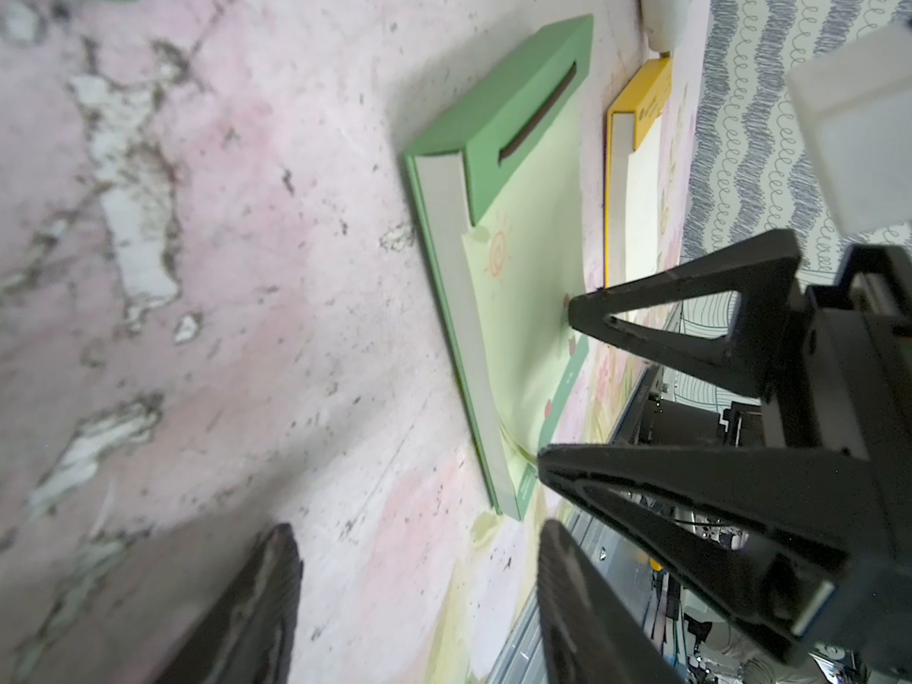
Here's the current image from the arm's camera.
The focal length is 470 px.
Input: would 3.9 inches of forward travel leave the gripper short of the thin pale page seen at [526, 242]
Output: no
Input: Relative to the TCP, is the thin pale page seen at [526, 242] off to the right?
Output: yes
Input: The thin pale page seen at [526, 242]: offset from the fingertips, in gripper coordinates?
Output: right 1.3 inches, up 1.3 inches, forward 2.8 inches
